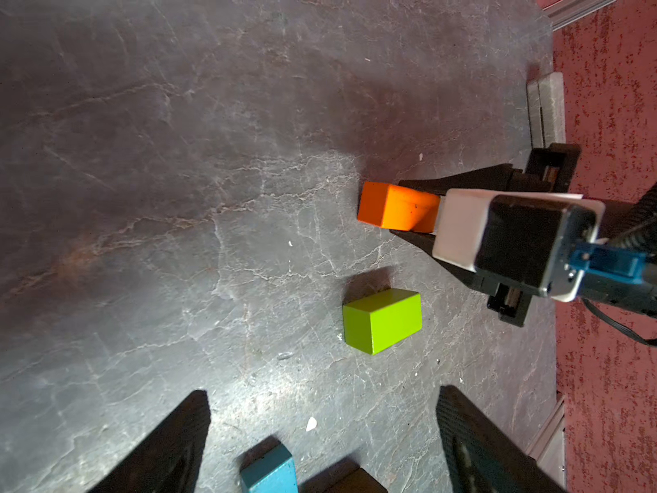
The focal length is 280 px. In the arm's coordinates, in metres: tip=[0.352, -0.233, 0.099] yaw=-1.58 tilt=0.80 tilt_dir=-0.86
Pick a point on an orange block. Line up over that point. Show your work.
Orange block: pixel (393, 208)
Spot straight below the gripper: (234, 339)
Offset right in the image ≈ 0.105 m
Offset up in the image ≈ 0.078 m
Image right, in the arm's axes = (cos(yaw), sin(yaw)) = (cos(-1.58), sin(-1.58)) = (-0.009, -1.000)
Image up, in the arm's axes = (-sin(yaw), cos(yaw)) = (1.000, -0.009)
Move = offset right * image right + offset up * image up = 0.105 * (-0.009, -1.000) + 0.078 * (1.000, -0.009) = (0.077, -0.106) m
New position = tip + move = (0.352, -0.233) + (0.077, -0.106) = (0.429, -0.339) m
Distance to move = sqrt(0.077^2 + (-0.106)^2) = 0.131 m
Lined up before moving (within 0.02 m)? 0.131 >= 0.02, so no
